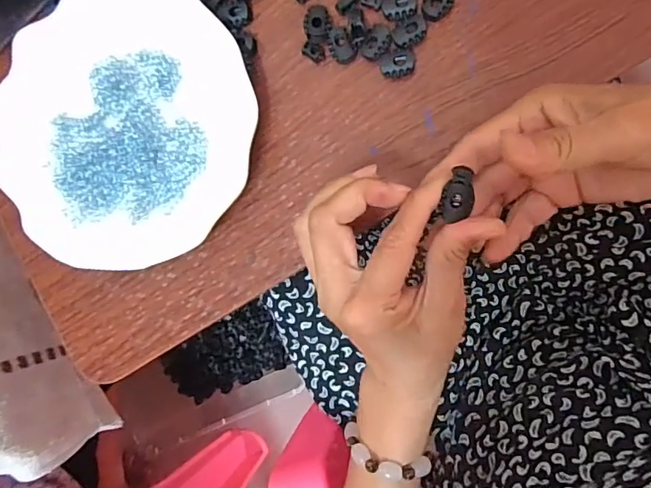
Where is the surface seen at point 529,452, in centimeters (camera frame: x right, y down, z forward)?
(14.3, 14.4, 33.5)

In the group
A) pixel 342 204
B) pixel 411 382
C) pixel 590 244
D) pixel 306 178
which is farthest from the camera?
pixel 590 244

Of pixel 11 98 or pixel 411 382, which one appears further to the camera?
pixel 11 98

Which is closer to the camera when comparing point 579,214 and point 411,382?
point 411,382

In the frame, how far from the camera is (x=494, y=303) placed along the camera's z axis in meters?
0.440

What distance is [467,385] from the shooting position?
407 mm

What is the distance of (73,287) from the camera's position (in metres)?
0.361

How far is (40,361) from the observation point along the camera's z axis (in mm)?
482

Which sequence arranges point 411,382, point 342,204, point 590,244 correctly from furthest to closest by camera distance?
point 590,244 > point 411,382 > point 342,204

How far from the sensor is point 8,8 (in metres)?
0.348

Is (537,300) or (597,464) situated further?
(537,300)

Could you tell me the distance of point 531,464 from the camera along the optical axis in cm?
32.7

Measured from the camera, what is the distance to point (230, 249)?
0.339m

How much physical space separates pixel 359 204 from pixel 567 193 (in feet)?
0.409

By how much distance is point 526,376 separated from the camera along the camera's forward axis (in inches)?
15.61

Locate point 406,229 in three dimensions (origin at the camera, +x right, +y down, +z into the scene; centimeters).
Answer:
(4.1, -0.7, 23.9)

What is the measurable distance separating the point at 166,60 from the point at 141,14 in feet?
0.105

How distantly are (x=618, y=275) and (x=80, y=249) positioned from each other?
40.0cm

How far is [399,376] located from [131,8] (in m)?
0.292

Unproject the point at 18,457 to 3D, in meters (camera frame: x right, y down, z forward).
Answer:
(-0.246, 0.172, 0.417)

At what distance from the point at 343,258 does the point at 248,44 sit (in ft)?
0.547

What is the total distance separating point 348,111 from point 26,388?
367 mm

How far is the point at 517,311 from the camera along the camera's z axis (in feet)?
1.346
